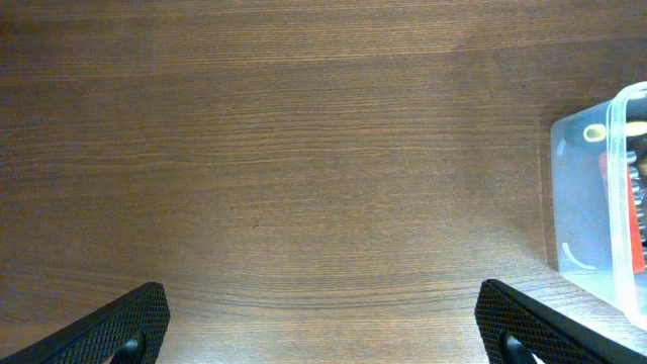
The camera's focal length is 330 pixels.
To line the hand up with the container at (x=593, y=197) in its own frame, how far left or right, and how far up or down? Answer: 24.3 cm right and 6.9 cm down
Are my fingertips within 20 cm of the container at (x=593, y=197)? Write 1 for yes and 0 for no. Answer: 0
